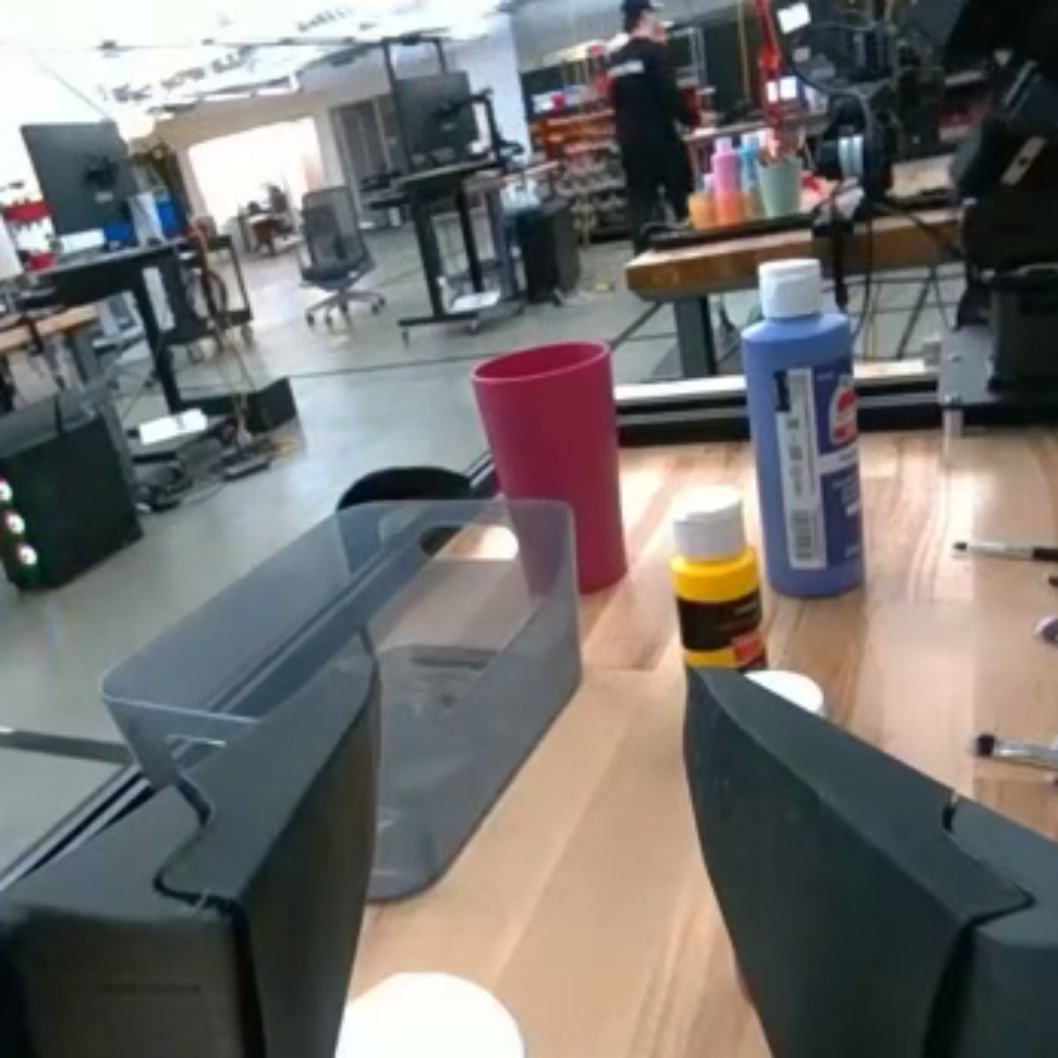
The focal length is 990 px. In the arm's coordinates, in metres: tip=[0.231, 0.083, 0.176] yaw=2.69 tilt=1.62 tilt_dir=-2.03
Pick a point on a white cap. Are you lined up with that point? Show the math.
White cap: pixel (431, 1044)
Where the gripper would land if lowered vertically: below the picture
Offset right in the picture ≈ -0.024 m
Offset up in the picture ≈ 0.018 m
Picture right, in the arm's axes = (cos(yaw), sin(yaw)) = (cos(2.69), sin(2.69)) = (-0.900, 0.436)
Picture up, in the arm's axes = (-sin(yaw), cos(yaw)) = (-0.436, -0.900)
Move = offset right * picture right + offset up * picture up = -0.024 * (-0.900, 0.436) + 0.018 * (-0.436, -0.900) = (0.014, -0.027) m
Target = tip + move = (0.231, 0.083) + (0.014, -0.027) = (0.245, 0.056) m
Distance to move = sqrt(0.014^2 + (-0.027)^2) = 0.030 m
Lined up (within 0.02 m)? 0.030 >= 0.02, so no
